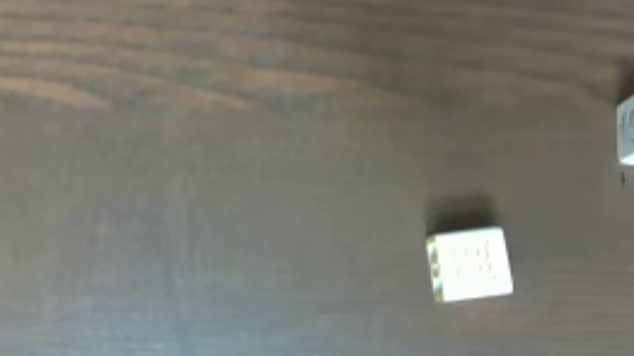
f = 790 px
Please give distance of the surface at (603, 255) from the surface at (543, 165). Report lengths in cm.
about 5.1 centimetres

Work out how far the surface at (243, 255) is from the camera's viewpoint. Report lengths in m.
about 0.389 metres

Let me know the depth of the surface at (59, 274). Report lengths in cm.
about 38.6 centimetres

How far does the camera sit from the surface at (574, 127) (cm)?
about 40.2 centimetres

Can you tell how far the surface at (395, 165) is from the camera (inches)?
about 15.6 inches

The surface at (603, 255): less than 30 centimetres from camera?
no

